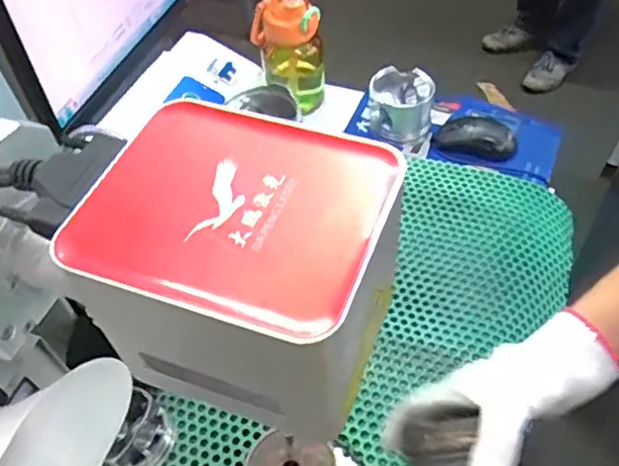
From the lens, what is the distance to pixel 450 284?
696 millimetres

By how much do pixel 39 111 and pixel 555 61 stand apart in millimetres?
2151

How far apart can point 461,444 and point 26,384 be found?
0.383 meters

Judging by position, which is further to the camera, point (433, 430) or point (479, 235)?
point (479, 235)

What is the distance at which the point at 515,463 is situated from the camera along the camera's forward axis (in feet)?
1.195

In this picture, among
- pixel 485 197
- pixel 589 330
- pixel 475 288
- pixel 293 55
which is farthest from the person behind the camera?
pixel 293 55

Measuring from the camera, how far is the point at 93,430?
0.427 metres

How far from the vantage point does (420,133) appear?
88.5 centimetres

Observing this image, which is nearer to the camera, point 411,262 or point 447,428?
point 447,428

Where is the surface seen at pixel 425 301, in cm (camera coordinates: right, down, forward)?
(13.3, 7.9, 68.2)

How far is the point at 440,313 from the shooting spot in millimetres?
670

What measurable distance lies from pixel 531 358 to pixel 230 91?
0.649m

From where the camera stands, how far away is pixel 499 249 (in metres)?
0.727

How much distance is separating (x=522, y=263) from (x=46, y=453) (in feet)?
1.786

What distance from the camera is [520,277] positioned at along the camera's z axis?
705 millimetres

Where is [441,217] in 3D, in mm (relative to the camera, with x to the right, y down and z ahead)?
(169, -19, 765)

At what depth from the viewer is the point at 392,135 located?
2.846ft

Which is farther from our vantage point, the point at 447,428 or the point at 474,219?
the point at 474,219

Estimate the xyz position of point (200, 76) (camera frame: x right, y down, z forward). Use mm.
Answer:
(-163, -234, 932)

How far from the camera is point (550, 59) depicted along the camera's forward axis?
225.5 centimetres

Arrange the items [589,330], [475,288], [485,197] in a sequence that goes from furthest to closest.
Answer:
[485,197] > [475,288] > [589,330]

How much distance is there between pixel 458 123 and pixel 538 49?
1.872m

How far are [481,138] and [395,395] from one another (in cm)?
42.2
